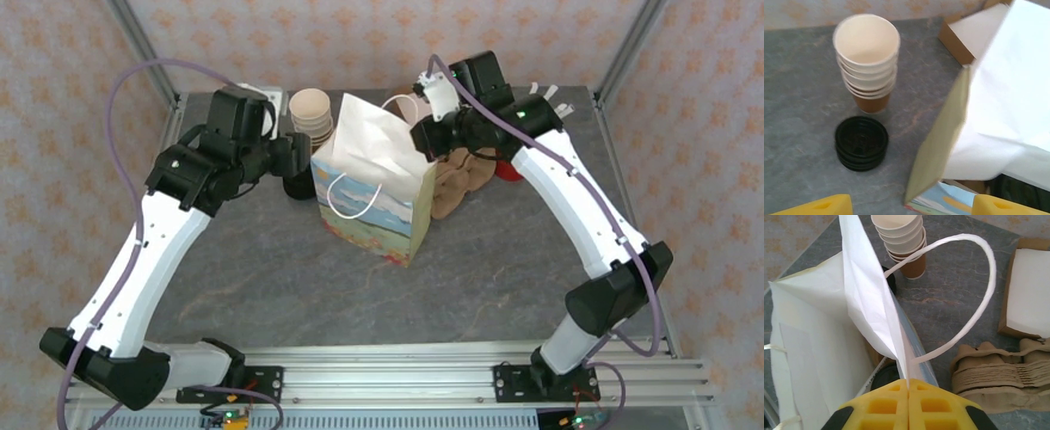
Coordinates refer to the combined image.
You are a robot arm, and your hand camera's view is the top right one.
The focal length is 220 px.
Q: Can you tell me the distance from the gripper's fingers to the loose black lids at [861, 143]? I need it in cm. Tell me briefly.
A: roughly 30 cm
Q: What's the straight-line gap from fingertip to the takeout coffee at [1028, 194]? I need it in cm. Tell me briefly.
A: Around 26 cm, I'd say.
